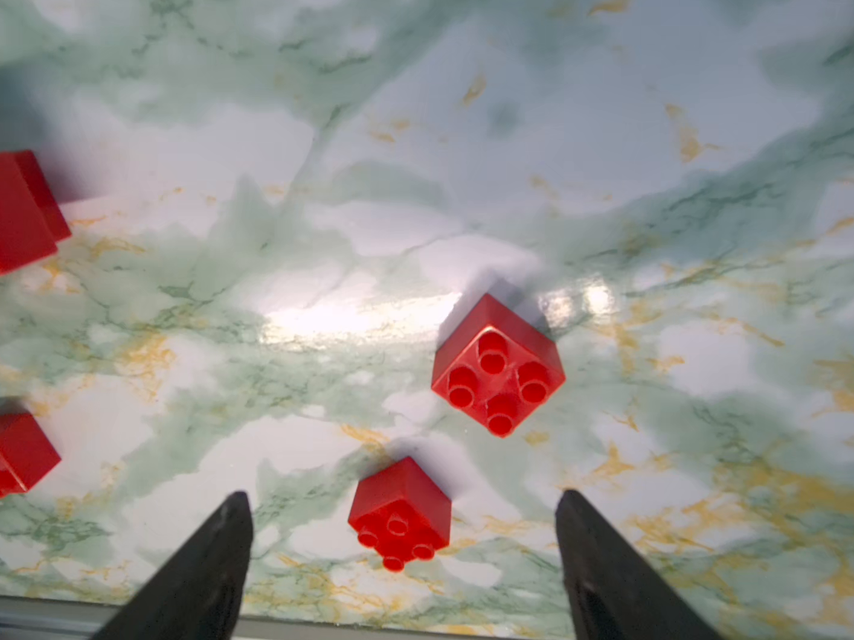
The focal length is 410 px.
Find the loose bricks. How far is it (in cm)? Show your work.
Position in the image: (398, 512)
Opposite edges: (366, 547), (435, 484)
Span in pixels = √((435 - 366)² + (547 - 484)²) = 93 px
True span ≈ 3.7 cm
Depth = focal length · true span / span in pixels = 410 · 3.7 / 93 = 16.3 cm
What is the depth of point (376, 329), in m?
0.15
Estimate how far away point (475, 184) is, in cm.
12.5
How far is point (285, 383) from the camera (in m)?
0.17
